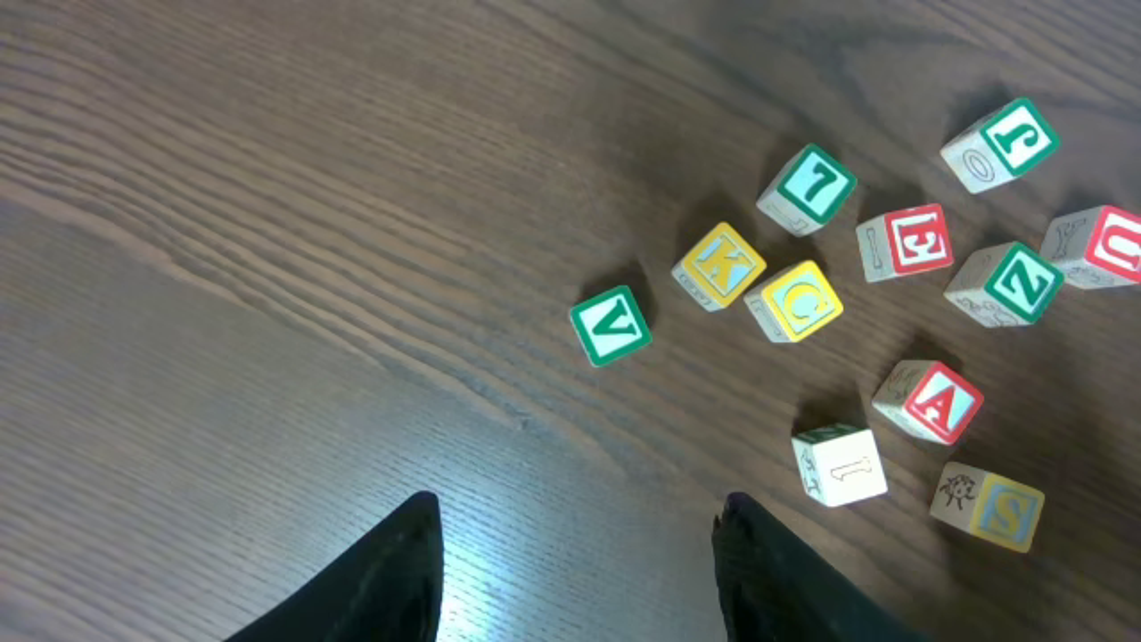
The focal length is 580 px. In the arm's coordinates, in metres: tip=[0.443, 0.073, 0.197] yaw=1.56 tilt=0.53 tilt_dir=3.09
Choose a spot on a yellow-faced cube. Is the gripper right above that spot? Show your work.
Yellow-faced cube: pixel (719, 268)
Spot straight below the gripper: (562, 418)
Offset right in the image ≈ 0.072 m
Offset up in the image ≈ 0.073 m
Image right, in the arm's axes = (cos(yaw), sin(yaw)) = (cos(1.56), sin(1.56)) = (0.011, 1.000)
Image up, in the arm's axes = (-sin(yaw), cos(yaw)) = (-1.000, 0.011)
Move = offset right × image right + offset up × image up = 0.072 × (0.011, 1.000) + 0.073 × (-1.000, 0.011) = (-0.072, 0.073) m
Goal = tip + move = (0.443, 0.073) + (-0.072, 0.073) = (0.371, 0.146) m
Length of the move = √((-0.072)² + 0.073²) = 0.103 m
Lined up (within 0.02 m)? 0.103 ≥ 0.02, so no
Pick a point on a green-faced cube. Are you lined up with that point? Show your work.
Green-faced cube: pixel (1004, 286)
Spot straight below the gripper: (562, 418)
Offset right in the image ≈ 0.208 m
Offset up in the image ≈ 0.067 m
Image right, in the arm's axes = (cos(yaw), sin(yaw)) = (cos(1.56), sin(1.56)) = (0.011, 1.000)
Image up, in the arm's axes = (-sin(yaw), cos(yaw)) = (-1.000, 0.011)
Move = offset right × image right + offset up × image up = 0.208 × (0.011, 1.000) + 0.067 × (-1.000, 0.011) = (-0.065, 0.209) m
Goal = tip + move = (0.443, 0.073) + (-0.065, 0.209) = (0.378, 0.282) m
Length of the move = √((-0.065)² + 0.209²) = 0.219 m
Lined up (within 0.02 m)? 0.219 ≥ 0.02, so no
